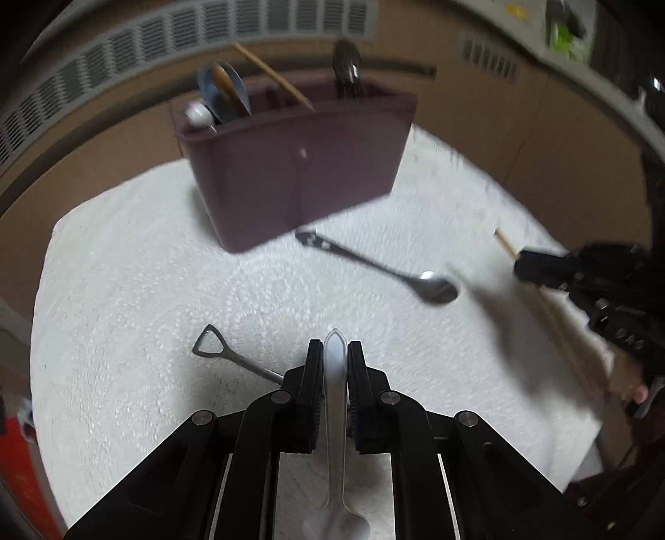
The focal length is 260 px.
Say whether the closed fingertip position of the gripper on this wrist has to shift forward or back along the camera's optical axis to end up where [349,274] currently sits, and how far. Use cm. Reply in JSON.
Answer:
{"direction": "forward", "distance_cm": 6.0}

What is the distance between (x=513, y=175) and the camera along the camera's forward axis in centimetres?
62.3

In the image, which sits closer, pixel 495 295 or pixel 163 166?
pixel 495 295

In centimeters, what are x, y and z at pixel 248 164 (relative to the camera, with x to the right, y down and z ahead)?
(-5.1, -7.0, 13.7)

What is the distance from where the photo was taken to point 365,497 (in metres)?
0.11

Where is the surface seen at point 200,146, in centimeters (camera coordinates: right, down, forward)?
(-7.2, -7.3, 11.1)

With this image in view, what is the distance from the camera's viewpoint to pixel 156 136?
228 mm

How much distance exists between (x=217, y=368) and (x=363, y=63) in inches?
16.66

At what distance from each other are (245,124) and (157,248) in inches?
5.73

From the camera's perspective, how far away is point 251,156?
5.26 inches

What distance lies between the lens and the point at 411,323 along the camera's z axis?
171 mm

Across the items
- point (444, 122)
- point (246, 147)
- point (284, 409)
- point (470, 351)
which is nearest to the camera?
point (284, 409)

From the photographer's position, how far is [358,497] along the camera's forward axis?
106 millimetres

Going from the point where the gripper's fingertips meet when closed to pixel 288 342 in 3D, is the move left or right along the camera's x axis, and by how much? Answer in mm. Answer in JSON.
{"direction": "left", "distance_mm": 28}

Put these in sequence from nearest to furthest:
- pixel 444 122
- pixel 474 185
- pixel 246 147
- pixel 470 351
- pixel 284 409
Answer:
1. pixel 284 409
2. pixel 246 147
3. pixel 470 351
4. pixel 474 185
5. pixel 444 122

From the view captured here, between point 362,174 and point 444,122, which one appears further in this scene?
point 444,122

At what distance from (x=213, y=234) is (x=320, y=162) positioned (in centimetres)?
11.0

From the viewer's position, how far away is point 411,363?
0.508 feet

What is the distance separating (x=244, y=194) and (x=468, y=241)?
0.653ft

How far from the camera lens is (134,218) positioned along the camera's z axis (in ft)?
0.68

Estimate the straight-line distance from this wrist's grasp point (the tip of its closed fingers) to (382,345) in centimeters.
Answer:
4.5

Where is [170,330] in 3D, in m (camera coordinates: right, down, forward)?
(-0.116, 0.035, 0.153)

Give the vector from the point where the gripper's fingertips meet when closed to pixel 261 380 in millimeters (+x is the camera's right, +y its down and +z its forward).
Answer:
(-43, 25, 12)

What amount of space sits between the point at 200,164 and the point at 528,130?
0.84m

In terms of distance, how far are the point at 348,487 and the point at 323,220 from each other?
0.20m

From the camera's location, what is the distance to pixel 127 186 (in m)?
0.24

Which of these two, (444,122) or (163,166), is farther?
(444,122)
